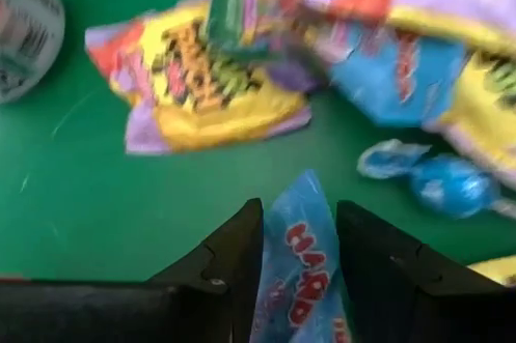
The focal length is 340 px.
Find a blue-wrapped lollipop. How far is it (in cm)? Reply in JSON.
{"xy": [455, 188], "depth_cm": 10.3}
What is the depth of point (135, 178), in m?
0.140
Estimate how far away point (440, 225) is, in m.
0.117
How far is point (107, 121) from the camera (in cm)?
14.7
